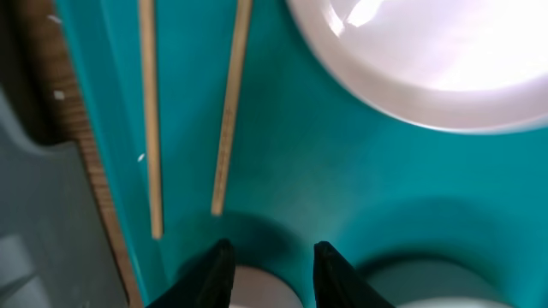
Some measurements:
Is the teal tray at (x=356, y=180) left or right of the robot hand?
Right.

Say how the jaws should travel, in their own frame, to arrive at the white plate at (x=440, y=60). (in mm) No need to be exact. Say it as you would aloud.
Eighty-three millimetres to the right, then fifty-four millimetres up, then seventy-four millimetres forward.

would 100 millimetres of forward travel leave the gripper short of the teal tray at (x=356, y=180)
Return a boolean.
False

